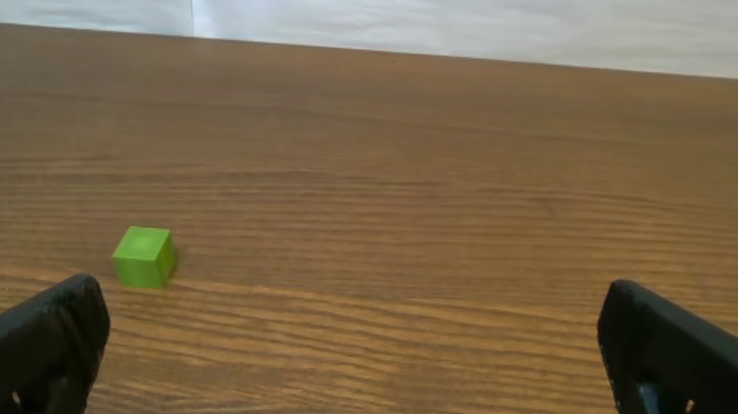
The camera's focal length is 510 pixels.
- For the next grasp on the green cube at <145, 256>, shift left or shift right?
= left
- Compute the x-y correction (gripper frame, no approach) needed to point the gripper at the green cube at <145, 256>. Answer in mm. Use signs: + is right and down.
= -126, 124
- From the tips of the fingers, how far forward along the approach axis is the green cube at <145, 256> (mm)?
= 160
